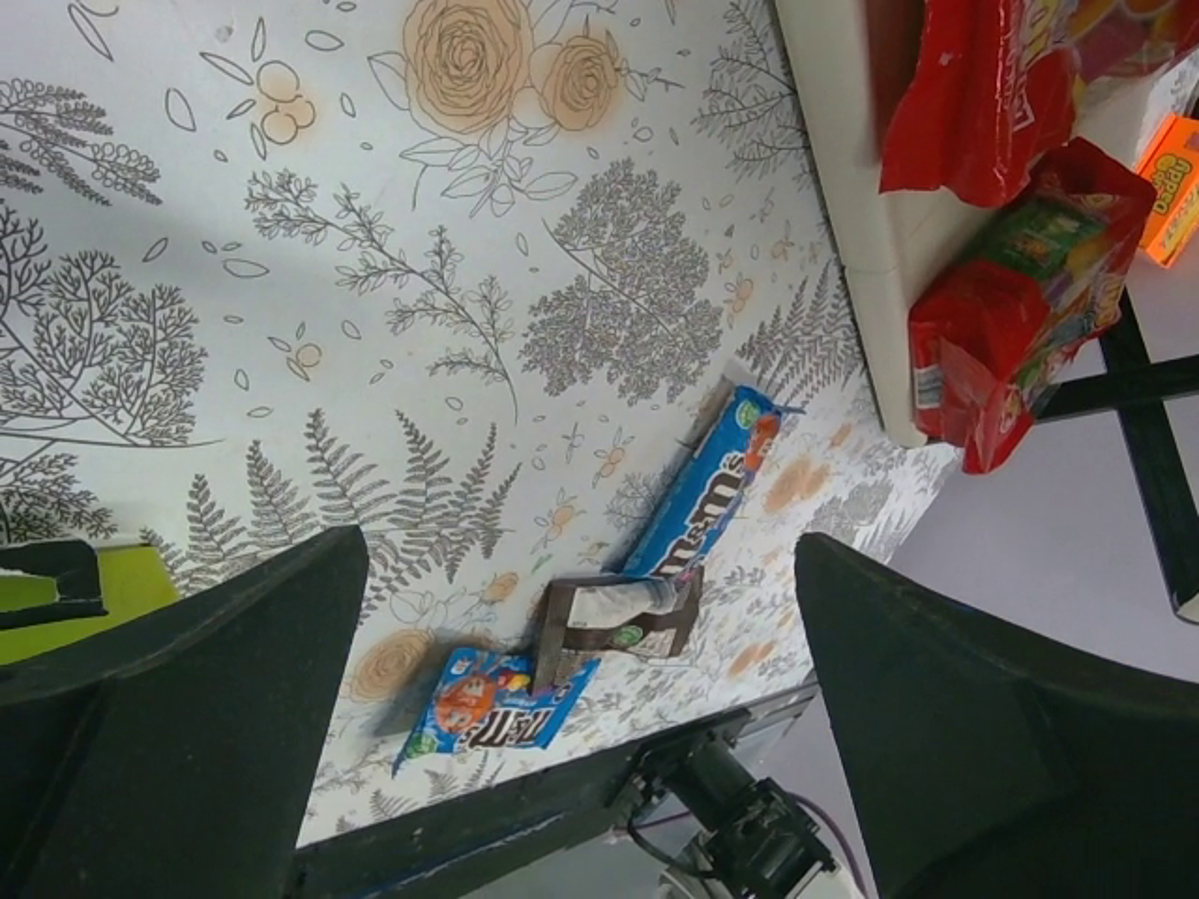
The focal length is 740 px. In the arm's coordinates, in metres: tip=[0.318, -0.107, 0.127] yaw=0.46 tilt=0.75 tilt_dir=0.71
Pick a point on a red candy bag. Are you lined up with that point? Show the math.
Red candy bag: at (1035, 289)
Spot straight below the gripper: (329, 335)
Gap right in the picture ≈ 0.328 m
Gap up in the picture ≈ -0.065 m, ignoring height (the point only appears above the landing spot because of the viewpoint)
Picture right, in the arm's axes = (cos(yaw), sin(yaw)) = (cos(0.46), sin(0.46)) = (0.896, 0.444)
Picture up, in the arm's axes = (-sin(yaw), cos(yaw)) = (-0.444, 0.896)
Move = gap right × picture right + gap up × picture up = 0.328 × (0.896, 0.444) + (-0.065) × (-0.444, 0.896) = (0.323, 0.087) m
Target = tip + move = (0.318, -0.107) + (0.323, 0.087) = (0.641, -0.020) m
Distance to move = √(0.323² + 0.087²) = 0.335 m
Lined up (within 0.02 m)? 0.335 ≥ 0.02, so no
